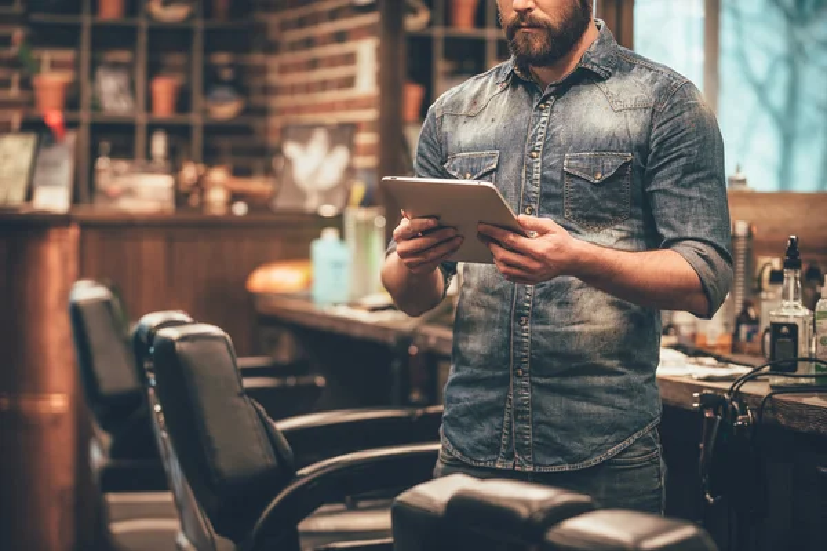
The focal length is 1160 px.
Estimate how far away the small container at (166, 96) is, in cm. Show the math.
Opposite edges: (166, 74), (166, 117)
True size ≈ 22.4 cm
Size in pixels = 117 - 74 = 43 px
Distance from the camera = focal length * true size / size in pixels = 1160 * 22.4 / 43 = 604.3 cm
